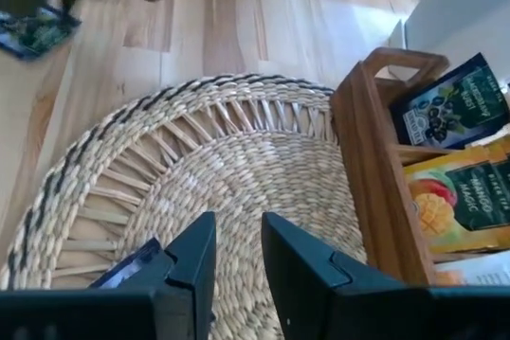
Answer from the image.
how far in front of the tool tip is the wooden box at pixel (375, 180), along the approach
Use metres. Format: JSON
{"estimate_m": 0.115}

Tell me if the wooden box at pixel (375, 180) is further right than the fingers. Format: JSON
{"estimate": true}

